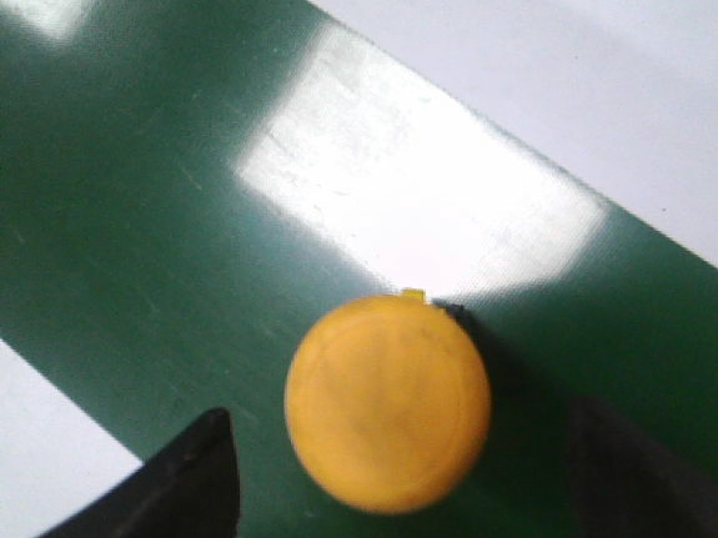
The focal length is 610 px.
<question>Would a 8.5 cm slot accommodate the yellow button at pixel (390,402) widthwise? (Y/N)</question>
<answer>Y</answer>
